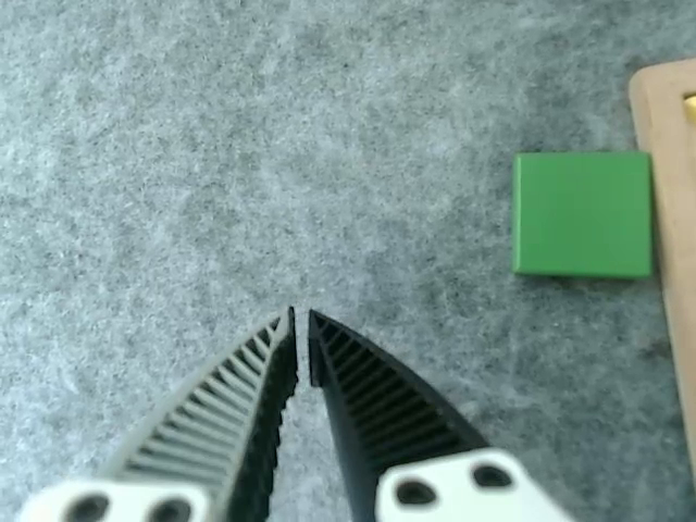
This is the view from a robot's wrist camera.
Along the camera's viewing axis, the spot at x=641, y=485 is 12.8 centimeters out.
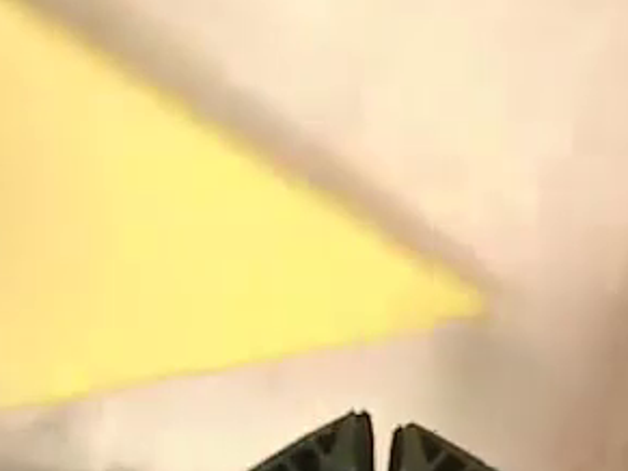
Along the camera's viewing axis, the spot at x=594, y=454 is 13.5 centimeters out.
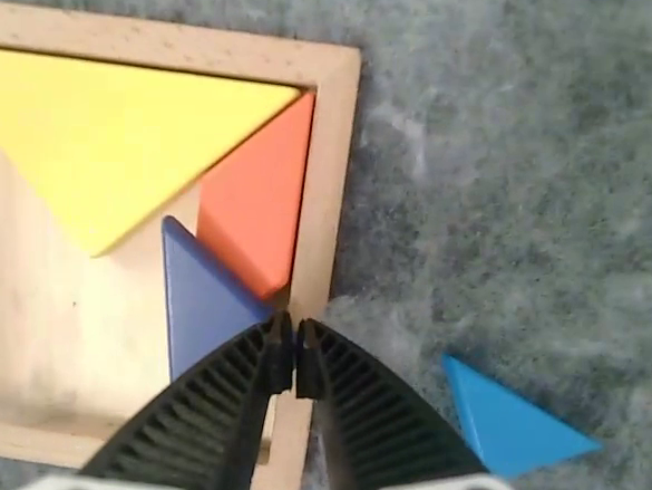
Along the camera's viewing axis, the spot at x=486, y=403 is 13.3 centimeters out.
